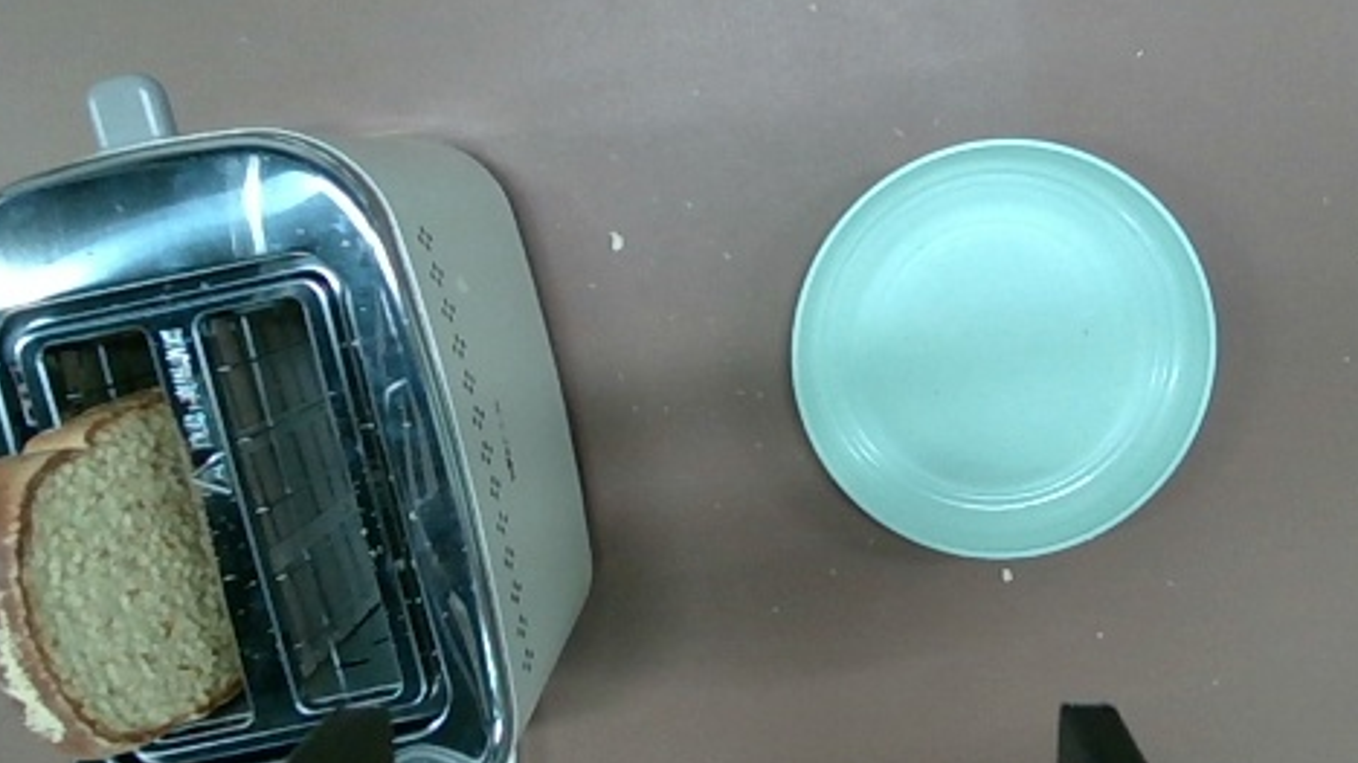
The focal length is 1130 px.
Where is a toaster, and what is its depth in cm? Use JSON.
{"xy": [323, 303], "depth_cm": 35.8}
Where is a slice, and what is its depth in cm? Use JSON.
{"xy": [100, 610], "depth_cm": 34.4}
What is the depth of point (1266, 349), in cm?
55.3
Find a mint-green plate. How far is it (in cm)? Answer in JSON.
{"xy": [1002, 326], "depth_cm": 54.2}
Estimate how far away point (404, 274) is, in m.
0.368
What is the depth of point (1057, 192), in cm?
52.7
